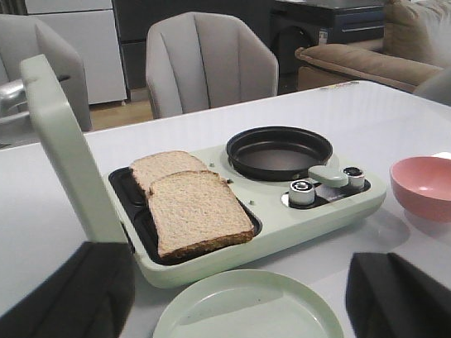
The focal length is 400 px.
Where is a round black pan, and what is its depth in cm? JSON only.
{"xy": [266, 153], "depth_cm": 66.4}
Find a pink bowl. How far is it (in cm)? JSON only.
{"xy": [440, 189], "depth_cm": 62.3}
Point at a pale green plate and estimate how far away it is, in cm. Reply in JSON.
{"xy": [247, 332], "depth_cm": 41.3}
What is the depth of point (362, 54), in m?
1.782
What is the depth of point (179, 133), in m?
0.884
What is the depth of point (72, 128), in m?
0.320
